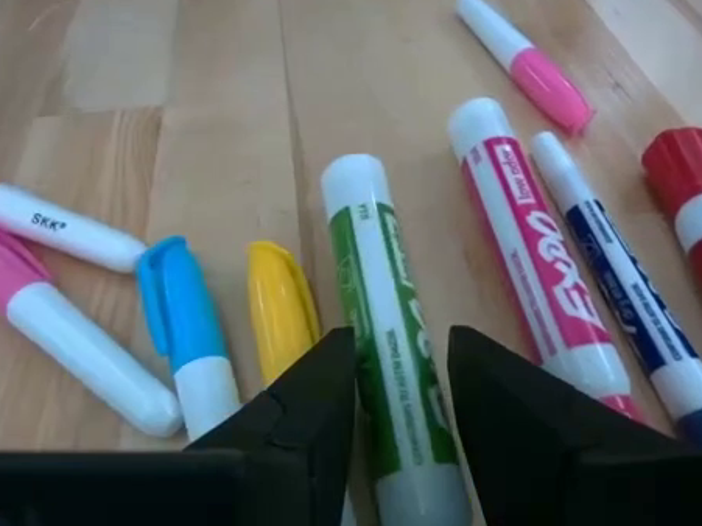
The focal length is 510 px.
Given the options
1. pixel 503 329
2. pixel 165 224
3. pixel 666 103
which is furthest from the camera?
pixel 666 103

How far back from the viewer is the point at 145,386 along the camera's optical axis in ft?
0.360

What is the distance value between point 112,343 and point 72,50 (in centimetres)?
14.3

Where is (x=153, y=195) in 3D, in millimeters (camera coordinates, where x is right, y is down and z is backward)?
(-60, -20, -153)

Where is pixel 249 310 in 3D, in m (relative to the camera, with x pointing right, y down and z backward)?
(-0.026, 0.012, -0.129)

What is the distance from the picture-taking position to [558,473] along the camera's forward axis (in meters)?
0.061

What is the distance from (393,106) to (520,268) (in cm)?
8.4

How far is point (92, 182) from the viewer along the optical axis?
15.7cm

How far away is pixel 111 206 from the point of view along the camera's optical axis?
151 millimetres

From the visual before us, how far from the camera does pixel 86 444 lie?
0.110m

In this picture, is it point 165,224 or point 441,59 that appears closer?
point 165,224

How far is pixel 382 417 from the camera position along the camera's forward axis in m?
0.097

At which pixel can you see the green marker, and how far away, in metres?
(388, 369), 0.101 metres

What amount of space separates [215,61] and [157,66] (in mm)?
22

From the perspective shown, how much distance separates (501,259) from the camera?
4.90 inches

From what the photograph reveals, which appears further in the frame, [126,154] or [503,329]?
[126,154]

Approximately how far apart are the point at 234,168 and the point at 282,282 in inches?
2.17

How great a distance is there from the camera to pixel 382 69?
0.188m
